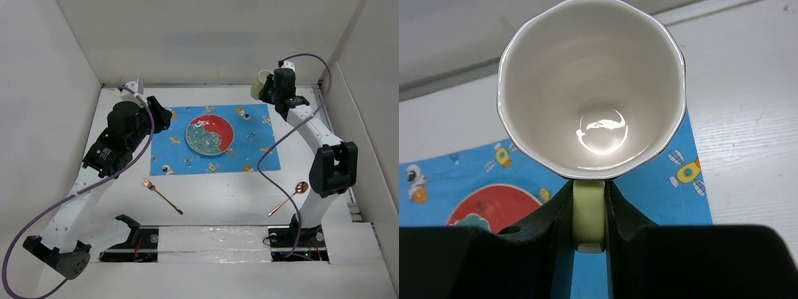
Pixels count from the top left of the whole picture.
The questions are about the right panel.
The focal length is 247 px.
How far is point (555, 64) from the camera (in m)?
0.13
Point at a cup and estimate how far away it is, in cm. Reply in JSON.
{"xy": [591, 87], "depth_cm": 14.4}
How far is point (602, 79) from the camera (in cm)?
14.1
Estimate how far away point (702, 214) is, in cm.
30.0
